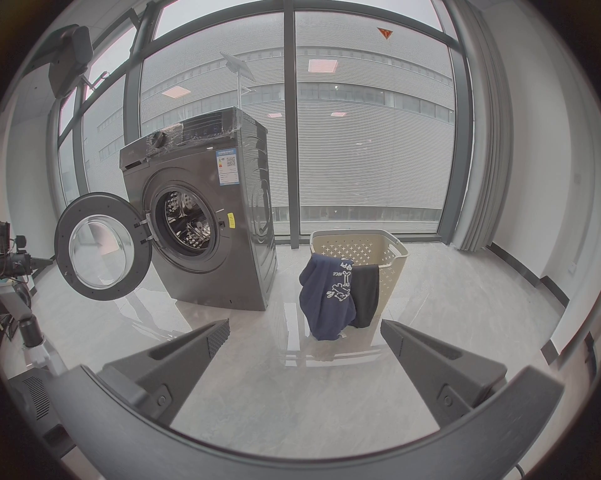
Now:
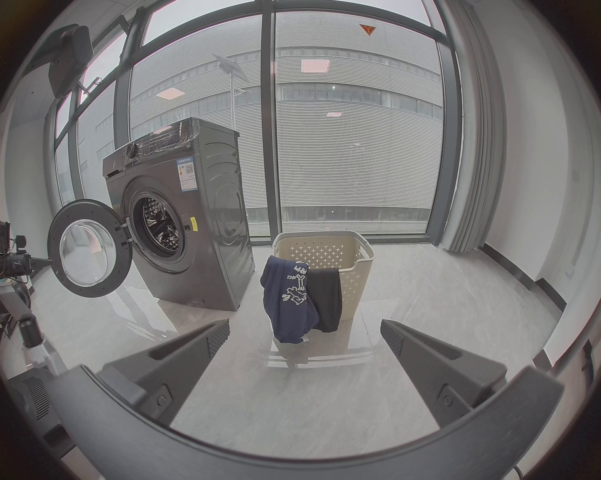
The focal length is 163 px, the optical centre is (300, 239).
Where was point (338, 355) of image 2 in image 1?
[373, 349]
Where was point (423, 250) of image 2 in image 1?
[435, 249]
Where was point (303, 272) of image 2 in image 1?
[349, 268]
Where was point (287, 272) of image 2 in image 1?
[334, 268]
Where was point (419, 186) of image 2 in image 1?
[432, 187]
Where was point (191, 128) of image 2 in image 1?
[235, 118]
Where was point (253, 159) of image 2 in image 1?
[273, 157]
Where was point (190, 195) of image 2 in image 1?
[230, 189]
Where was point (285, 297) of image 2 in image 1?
[329, 294]
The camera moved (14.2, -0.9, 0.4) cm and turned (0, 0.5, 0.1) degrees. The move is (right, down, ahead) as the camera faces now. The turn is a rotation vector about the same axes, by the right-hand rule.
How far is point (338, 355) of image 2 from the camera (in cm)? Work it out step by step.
Match in image 1: (373, 349)
Lens distortion: too large to triangulate
Estimated depth ≈ 54.8 cm
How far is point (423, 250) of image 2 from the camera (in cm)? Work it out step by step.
Match in image 1: (435, 249)
Lens distortion: too large to triangulate
Estimated depth ≈ 123.5 cm
